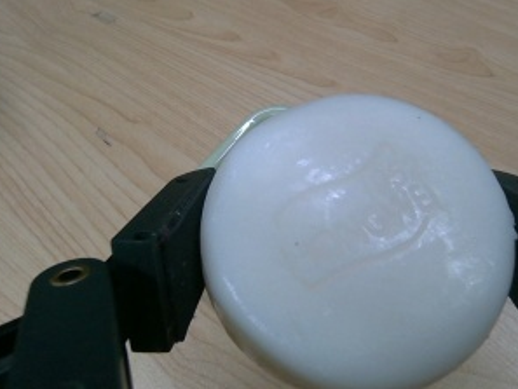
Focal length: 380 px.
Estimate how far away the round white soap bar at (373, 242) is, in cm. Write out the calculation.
Physical span ≈ 6.1 cm
Endpoints: (203, 242), (513, 242)
Span in the image = 513 − 203 = 310 px
Distance = focal length × physical span / span in the image = 380 × 6.1 / 310 = 7.5 cm
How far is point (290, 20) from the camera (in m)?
0.283
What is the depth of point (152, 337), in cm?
6.9
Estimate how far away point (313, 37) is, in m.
0.271
